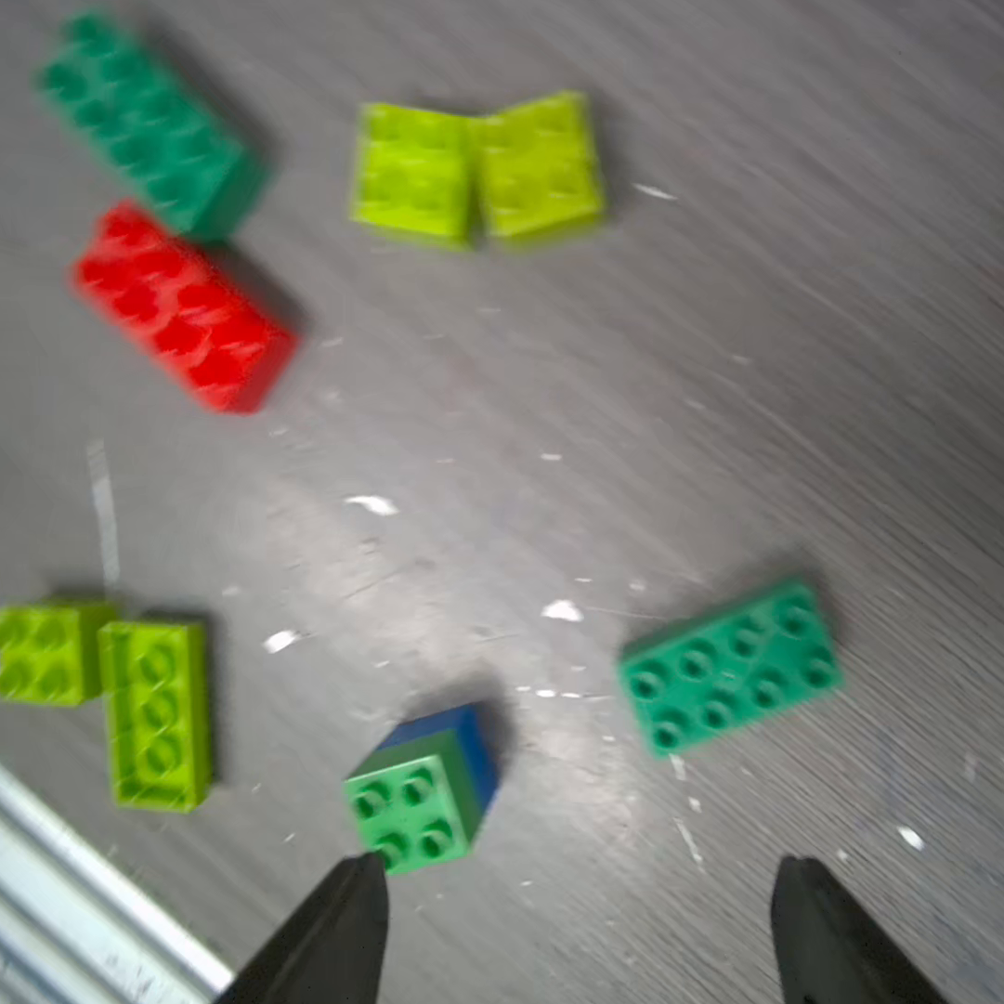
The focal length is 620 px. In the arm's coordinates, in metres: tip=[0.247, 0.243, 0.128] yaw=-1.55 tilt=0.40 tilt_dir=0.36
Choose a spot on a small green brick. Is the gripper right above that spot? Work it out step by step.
Small green brick: at (744, 663)
Where the gripper would land: (640, 675)
Gap right in the picture ≈ 0.031 m
Gap up in the picture ≈ 0.005 m
Picture right, in the arm's axes = (cos(yaw), sin(yaw)) = (cos(-1.55), sin(-1.55)) = (0.021, -1.000)
Picture up, in the arm's axes = (-sin(yaw), cos(yaw)) = (1.000, 0.021)
Move = gap right * picture right + gap up * picture up = 0.031 * (0.021, -1.000) + 0.005 * (1.000, 0.021) = (0.006, -0.031) m
New position = tip + move = (0.247, 0.243) + (0.006, -0.031) = (0.253, 0.212) m
Length of the move = sqrt(0.006^2 + (-0.031)^2) = 0.032 m
Lined up (within 0.02 m)? 0.032 >= 0.02, so no
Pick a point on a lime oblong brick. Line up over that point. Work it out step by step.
Lime oblong brick: at (155, 671)
Where the gripper would land: (640, 675)
Gap right in the picture ≈ -0.179 m
Gap up in the picture ≈ -0.011 m
Picture right, in the arm's axes = (cos(yaw), sin(yaw)) = (cos(-1.55), sin(-1.55)) = (0.021, -1.000)
Picture up, in the arm's axes = (-sin(yaw), cos(yaw)) = (1.000, 0.021)
Move = gap right * picture right + gap up * picture up = -0.179 * (0.021, -1.000) + (-0.011) * (1.000, 0.021) = (-0.015, 0.179) m
New position = tip + move = (0.247, 0.243) + (-0.015, 0.179) = (0.232, 0.422) m
Length of the move = sqrt((-0.015)^2 + 0.179^2) = 0.180 m
Already lined up (within 0.02 m)? 0.180 >= 0.02, so no
